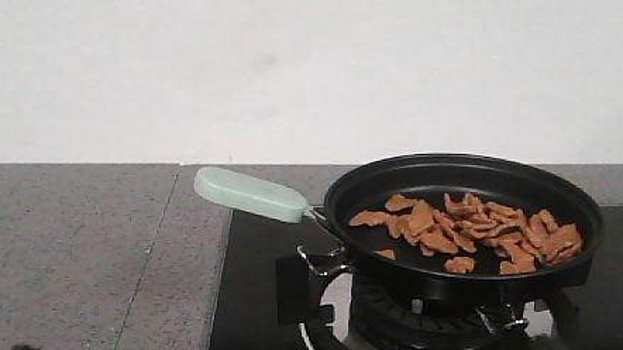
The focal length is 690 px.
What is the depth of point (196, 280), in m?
0.515
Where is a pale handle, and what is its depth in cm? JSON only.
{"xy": [223, 186], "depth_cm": 37.8}
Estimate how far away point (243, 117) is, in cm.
67.3
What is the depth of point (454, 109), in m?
0.671
